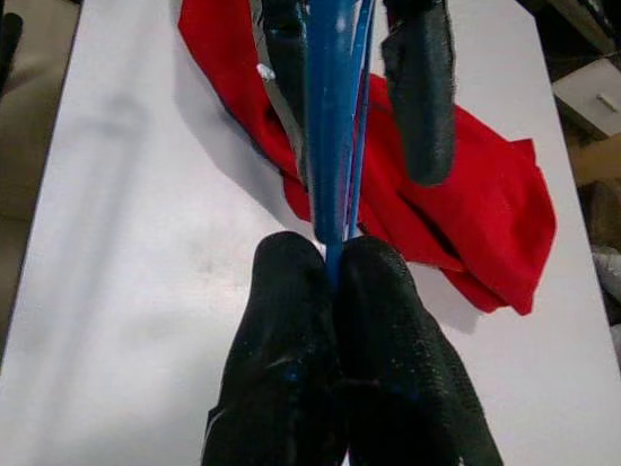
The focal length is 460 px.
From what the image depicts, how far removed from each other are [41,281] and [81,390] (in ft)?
0.174

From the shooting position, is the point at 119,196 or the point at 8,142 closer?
the point at 119,196

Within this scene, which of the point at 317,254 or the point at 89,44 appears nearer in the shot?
the point at 317,254

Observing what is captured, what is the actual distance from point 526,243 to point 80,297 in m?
0.318

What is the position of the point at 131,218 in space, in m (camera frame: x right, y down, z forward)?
(-0.095, -0.008, 0.240)

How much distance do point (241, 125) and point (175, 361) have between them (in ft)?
0.506

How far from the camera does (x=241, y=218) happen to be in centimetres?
28.1

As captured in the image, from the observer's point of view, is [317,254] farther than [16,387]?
No

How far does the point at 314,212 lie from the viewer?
0.235ft

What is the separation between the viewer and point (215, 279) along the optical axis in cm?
25.9

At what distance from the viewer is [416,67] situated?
12.5 cm

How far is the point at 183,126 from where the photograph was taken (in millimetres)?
276

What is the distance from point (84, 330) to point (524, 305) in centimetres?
31.8

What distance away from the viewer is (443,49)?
0.123m

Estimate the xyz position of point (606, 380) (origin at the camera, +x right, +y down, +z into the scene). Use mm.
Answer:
(313, 156, 496)

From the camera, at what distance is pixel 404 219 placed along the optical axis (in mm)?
335

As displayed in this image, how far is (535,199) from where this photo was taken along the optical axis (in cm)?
38.1
